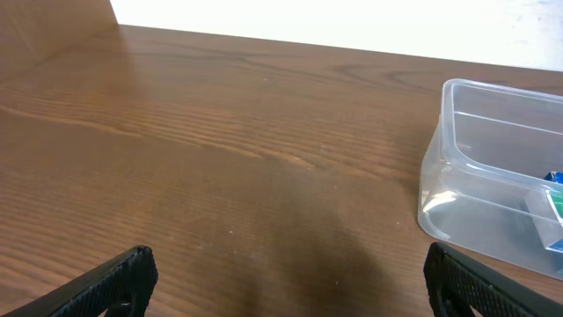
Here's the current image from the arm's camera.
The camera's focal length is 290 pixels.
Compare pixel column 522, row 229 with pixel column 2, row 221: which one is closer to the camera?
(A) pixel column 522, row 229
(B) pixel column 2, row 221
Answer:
A
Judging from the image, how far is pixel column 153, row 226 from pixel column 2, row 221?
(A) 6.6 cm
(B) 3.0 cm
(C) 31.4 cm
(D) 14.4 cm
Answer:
D
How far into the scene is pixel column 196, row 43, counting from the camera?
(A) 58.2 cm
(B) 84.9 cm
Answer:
A
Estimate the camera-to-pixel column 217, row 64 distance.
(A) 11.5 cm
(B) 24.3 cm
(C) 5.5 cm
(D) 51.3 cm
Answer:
D
